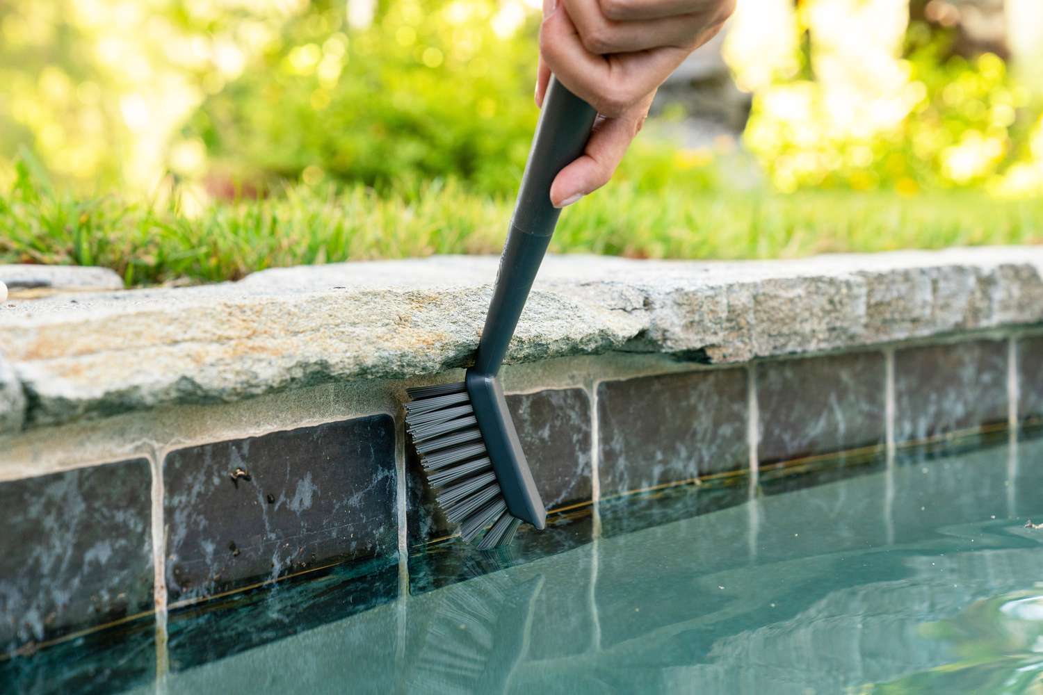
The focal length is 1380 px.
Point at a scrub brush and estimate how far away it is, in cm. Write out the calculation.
Pixel: (477, 402)
Edge pixels: (460, 532), (560, 85)
Apparent span = √((560 − 460)² + (532 − 85)²) = 458 px
Physical span ≈ 21.7 cm
Depth = focal length × physical span ÷ apparent span = 1380 × 21.7 ÷ 458 = 65.4 cm
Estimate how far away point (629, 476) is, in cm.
77.0
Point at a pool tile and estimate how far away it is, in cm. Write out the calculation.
Pixel: (279, 504)
Edge pixels: (168, 538), (393, 469)
Apparent span = √((393 − 168)² + (538 − 469)²) = 235 px
Physical span ≈ 10.9 cm
Depth = focal length × physical span ÷ apparent span = 1380 × 10.9 ÷ 235 = 64.0 cm
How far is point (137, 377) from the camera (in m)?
0.551
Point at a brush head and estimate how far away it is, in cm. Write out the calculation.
Pixel: (475, 457)
Edge pixels: (439, 386), (510, 541)
Apparent span = √((510 − 439)² + (541 − 386)²) = 170 px
Physical span ≈ 8.1 cm
Depth = focal length × physical span ÷ apparent span = 1380 × 8.1 ÷ 170 = 65.8 cm
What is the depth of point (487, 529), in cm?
67.5
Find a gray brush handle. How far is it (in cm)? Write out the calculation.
Pixel: (532, 218)
Edge pixels: (486, 372), (571, 93)
Apparent span = √((571 − 486)² + (372 − 93)²) = 292 px
Physical span ≈ 12.2 cm
Depth = focal length × physical span ÷ apparent span = 1380 × 12.2 ÷ 292 = 57.7 cm
